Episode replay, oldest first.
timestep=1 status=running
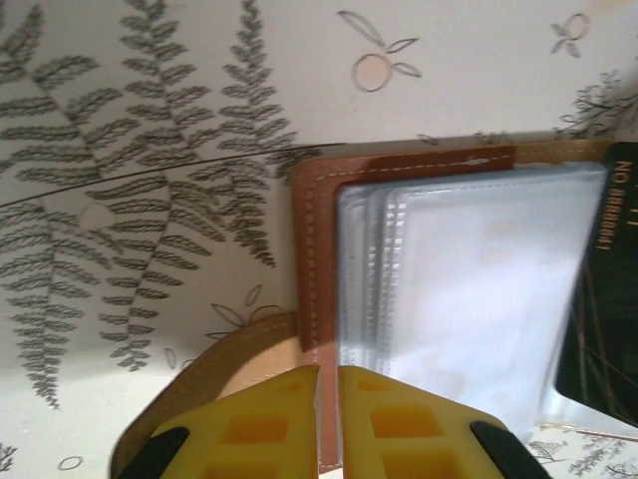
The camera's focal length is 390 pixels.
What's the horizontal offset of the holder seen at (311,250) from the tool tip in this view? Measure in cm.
Left 0.5 cm.

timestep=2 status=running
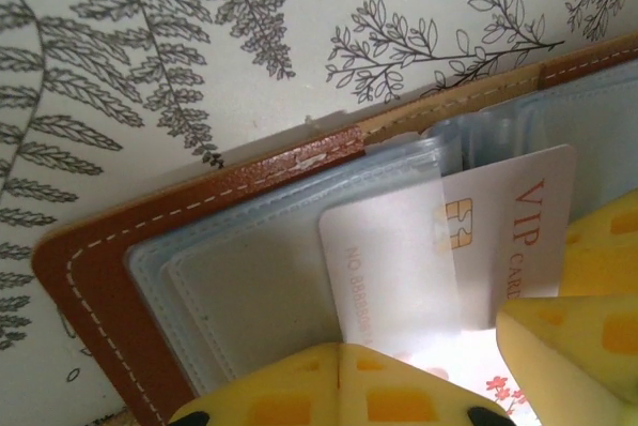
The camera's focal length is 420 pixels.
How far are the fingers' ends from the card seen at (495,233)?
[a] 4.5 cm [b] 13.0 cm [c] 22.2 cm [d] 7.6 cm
a

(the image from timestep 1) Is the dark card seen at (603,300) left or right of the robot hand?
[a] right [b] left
a

